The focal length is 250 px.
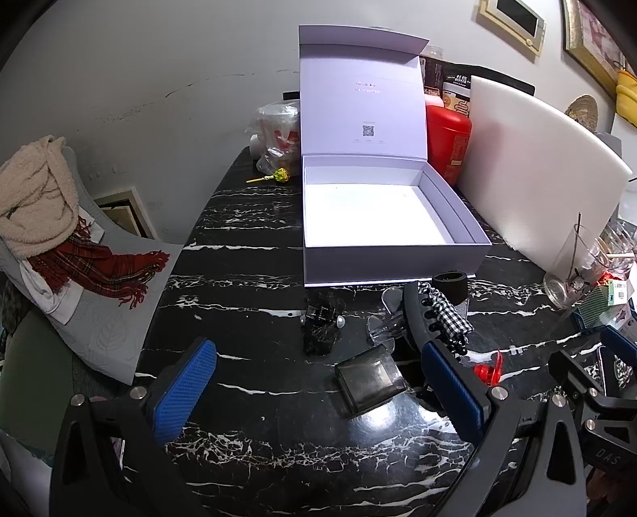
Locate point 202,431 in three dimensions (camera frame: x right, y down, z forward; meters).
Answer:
(-0.101, 0.149, 0.160)

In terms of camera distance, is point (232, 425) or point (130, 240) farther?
point (130, 240)

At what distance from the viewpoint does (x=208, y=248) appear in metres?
0.32

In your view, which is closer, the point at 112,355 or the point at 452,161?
the point at 452,161

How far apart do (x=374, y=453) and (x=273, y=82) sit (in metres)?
0.69

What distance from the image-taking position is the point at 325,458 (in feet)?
0.50

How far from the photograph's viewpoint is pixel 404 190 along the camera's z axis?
41.7cm

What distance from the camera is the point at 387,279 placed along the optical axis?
10.89 inches

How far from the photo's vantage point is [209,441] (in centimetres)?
15.4

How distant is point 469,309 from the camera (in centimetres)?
25.0

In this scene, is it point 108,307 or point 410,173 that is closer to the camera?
point 410,173

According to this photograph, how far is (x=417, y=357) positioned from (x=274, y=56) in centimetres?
64.3

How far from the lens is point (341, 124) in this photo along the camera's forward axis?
0.37 meters

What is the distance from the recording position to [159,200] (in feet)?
2.33

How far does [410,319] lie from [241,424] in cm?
17.2

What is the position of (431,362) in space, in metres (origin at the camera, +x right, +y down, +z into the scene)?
(0.049, 0.044, 0.093)

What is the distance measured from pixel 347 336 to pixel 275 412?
10.0 centimetres

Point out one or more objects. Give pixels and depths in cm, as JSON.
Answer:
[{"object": "short dark cylinder", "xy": [450, 283], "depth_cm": 22.8}, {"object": "open lavender box", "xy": [391, 253], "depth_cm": 24.6}, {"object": "smoky translucent case", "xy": [368, 381], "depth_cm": 16.9}, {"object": "black marble table", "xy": [245, 277], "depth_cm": 28.3}, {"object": "checked bow", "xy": [454, 321], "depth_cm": 18.3}]
